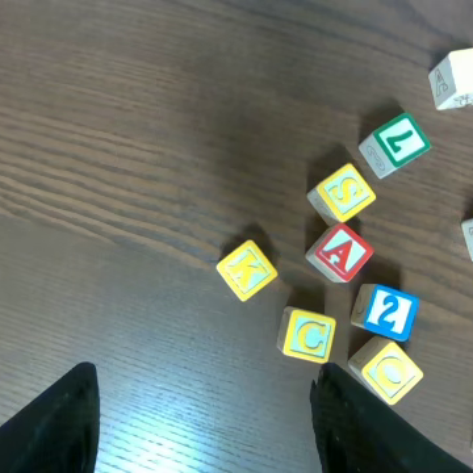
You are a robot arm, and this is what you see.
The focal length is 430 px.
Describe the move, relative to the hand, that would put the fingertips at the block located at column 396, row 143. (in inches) right 5.2 in / up 0.1 in / forward 8.4 in
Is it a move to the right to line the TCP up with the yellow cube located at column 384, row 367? yep
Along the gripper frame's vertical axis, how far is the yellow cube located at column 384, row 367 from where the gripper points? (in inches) down 4.8 in
